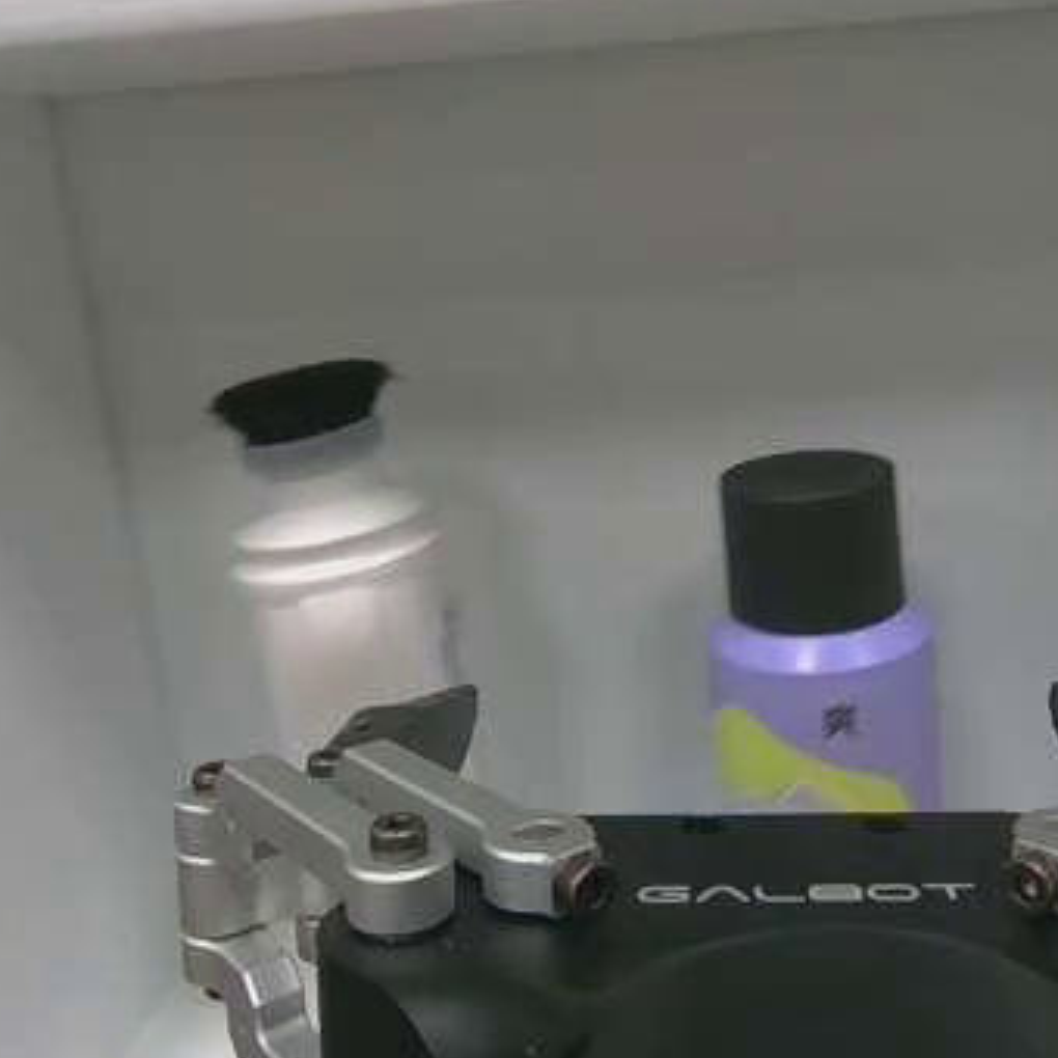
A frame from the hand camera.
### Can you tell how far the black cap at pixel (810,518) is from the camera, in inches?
About 8.4 inches

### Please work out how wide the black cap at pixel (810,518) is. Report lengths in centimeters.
About 3.1 centimeters

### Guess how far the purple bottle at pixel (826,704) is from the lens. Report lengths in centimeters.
About 21.8 centimeters

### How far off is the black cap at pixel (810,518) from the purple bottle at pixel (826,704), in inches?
About 1.3 inches

